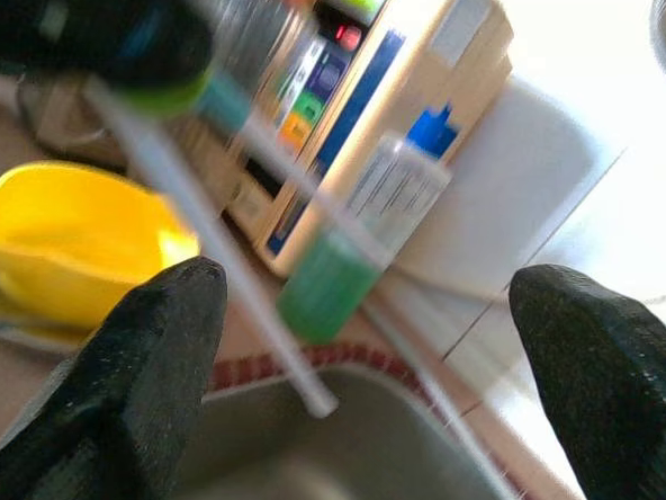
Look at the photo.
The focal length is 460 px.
Taking depth into account, what's the distance between the point at x=461, y=52 and the point at x=428, y=460? (Unit: cm) Digits only.
Answer:
33.3
Taking depth into account, what's the distance between the point at x=208, y=157 and the point at x=560, y=423? (Unit: cm) Digits only.
Answer:
36.4
Taking depth into account, what's the distance between the point at x=120, y=39 and the point at x=566, y=387? (Unit: cm) Digits only.
Answer:
10.2
Camera-to-point at x=645, y=439 range? (Unit: cm) Digits only.
Answer:
6.1
between the point at x=461, y=52 and the point at x=566, y=387 which is further from camera
Answer:
point at x=461, y=52
Would the point at x=208, y=157 be farther from the viewpoint than the point at x=120, y=39? True or false?
Answer:
True.
Determine whether the point at x=428, y=460 is positioned at a distance of less than 30 cm from the camera. True or false?
Answer:
False.
the point at x=560, y=423 further than 20 cm from cam
True or false?
Answer:
False.
